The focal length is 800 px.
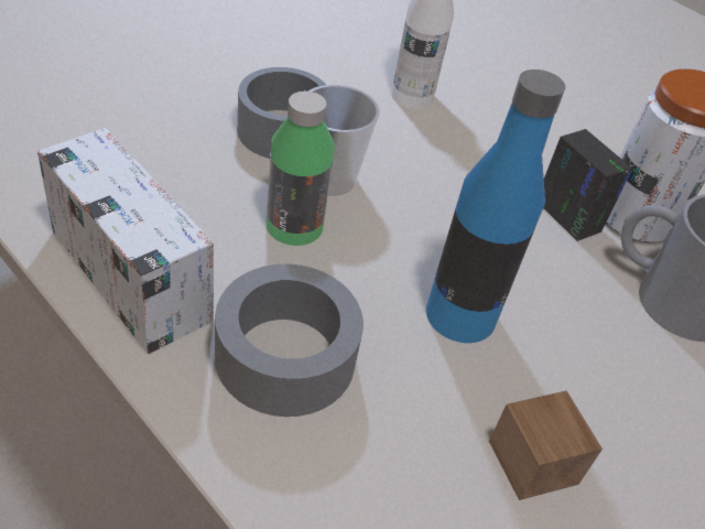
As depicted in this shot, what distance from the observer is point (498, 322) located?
68.4cm

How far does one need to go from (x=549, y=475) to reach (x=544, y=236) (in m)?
0.277

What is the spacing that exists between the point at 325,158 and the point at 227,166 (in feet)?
0.520

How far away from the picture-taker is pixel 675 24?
109.9 centimetres

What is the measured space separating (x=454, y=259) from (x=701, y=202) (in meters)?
0.233

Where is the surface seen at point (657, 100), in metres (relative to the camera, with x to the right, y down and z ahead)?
(0.261, -0.140, 0.701)

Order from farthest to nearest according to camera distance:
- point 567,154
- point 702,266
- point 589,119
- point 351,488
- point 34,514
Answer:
point 34,514
point 589,119
point 567,154
point 702,266
point 351,488

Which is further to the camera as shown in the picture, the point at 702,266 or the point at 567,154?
the point at 567,154

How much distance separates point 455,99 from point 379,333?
0.360m

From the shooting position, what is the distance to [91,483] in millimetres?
1249

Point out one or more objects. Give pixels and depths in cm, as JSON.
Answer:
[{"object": "mug", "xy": [702, 276], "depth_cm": 65.4}, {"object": "box", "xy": [129, 238], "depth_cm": 57.2}, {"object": "block", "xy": [543, 444], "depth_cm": 54.6}]

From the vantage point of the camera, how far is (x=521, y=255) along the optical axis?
603mm

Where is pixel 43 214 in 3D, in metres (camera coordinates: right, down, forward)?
(-0.274, -0.044, 0.703)

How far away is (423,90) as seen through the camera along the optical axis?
0.871 meters

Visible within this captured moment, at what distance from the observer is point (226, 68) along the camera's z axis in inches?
35.26

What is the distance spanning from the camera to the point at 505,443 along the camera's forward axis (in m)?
0.576

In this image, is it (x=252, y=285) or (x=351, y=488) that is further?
(x=252, y=285)

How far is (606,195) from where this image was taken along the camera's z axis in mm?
734
